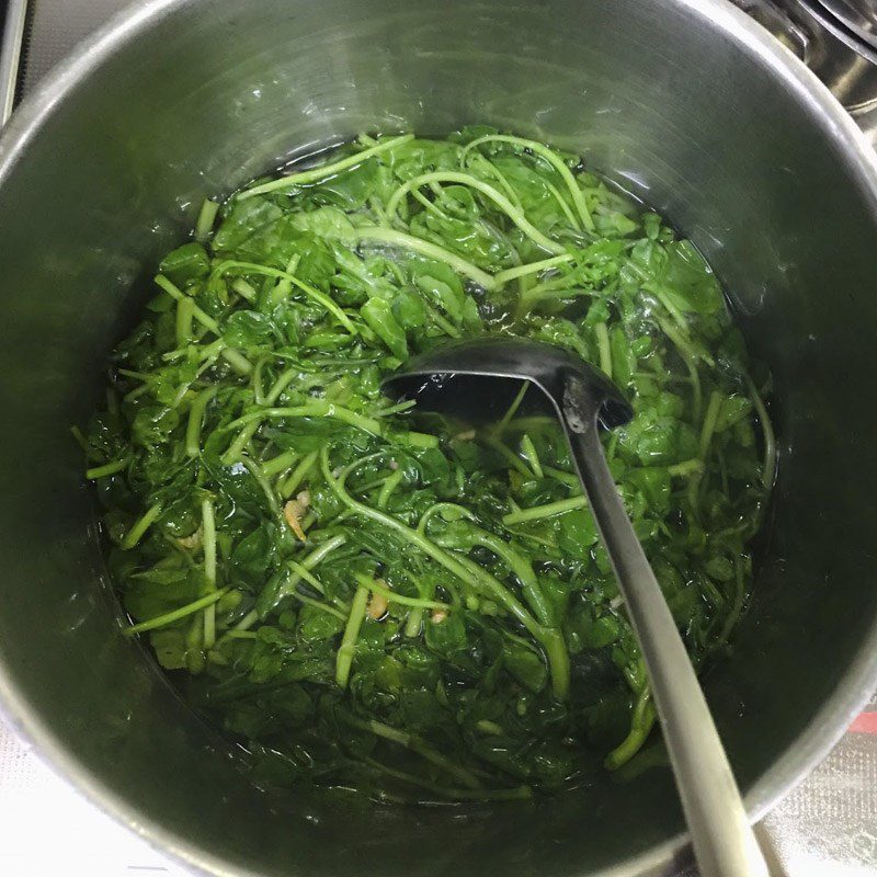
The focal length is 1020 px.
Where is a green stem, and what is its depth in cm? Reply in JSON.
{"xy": [460, 572], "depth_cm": 35.6}
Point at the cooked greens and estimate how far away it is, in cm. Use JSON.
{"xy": [405, 507], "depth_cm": 36.1}
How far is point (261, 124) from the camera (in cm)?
38.1
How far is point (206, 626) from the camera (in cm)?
35.8
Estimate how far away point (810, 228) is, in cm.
32.9
